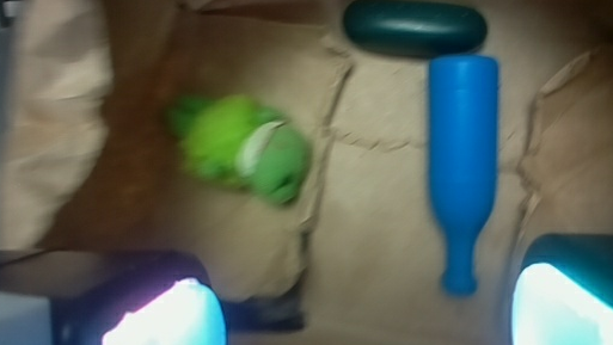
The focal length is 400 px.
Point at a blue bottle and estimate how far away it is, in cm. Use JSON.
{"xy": [464, 82], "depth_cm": 17.1}
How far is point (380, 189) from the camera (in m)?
0.21
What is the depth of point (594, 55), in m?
0.18
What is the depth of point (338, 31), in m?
0.21
